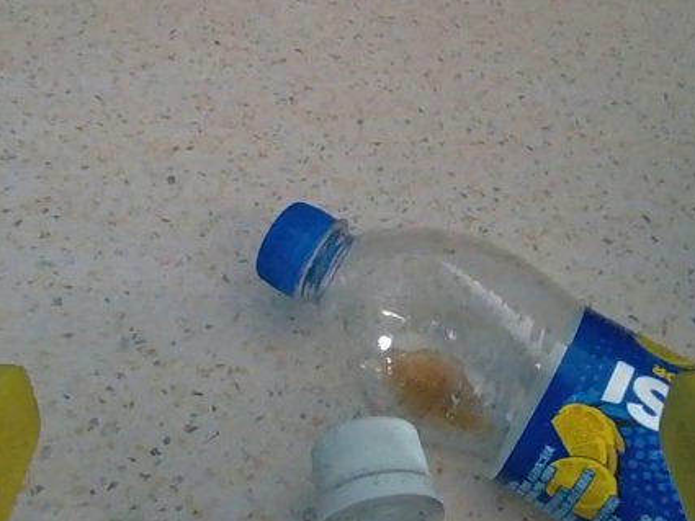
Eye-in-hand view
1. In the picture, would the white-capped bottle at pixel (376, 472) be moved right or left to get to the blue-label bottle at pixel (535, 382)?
right
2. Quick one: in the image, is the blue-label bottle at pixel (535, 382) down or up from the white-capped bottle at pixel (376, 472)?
up
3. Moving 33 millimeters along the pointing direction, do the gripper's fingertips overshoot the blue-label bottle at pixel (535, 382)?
no
